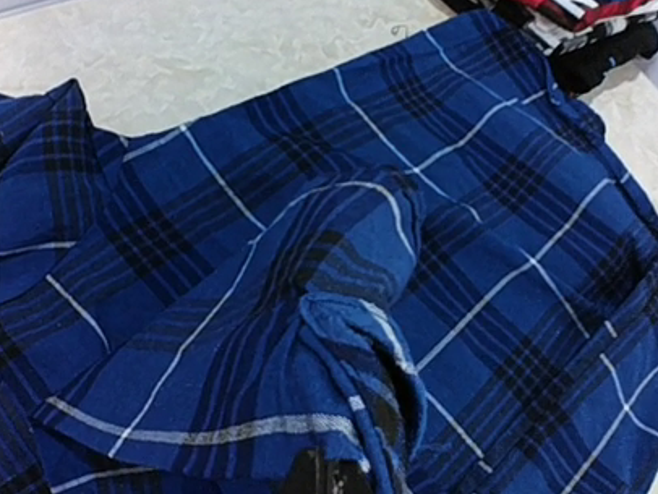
Prompt: In this picture, how far from the camera is the spot at pixel 396,60?
Response: Its depth is about 43.0 cm.

Prompt: Which is more close to camera, the spot at pixel 7,230 or the spot at pixel 164,174?
Response: The spot at pixel 7,230, by the look of it.

Prompt: Estimate the camera's range to the spot at pixel 130,282.
Response: About 29.9 cm.

Prompt: Is the spot at pixel 506,358 nearer the camera than the spot at pixel 480,185, or is it the reverse?
Response: Pretty sure it's the spot at pixel 506,358.

Prompt: What's the 3D distance the spot at pixel 480,185 to the spot at pixel 640,467?
Response: Roughly 23.5 cm in a straight line.

Prompt: how far away is the spot at pixel 640,467 from the camera in this shot
Response: That's 30.5 cm.

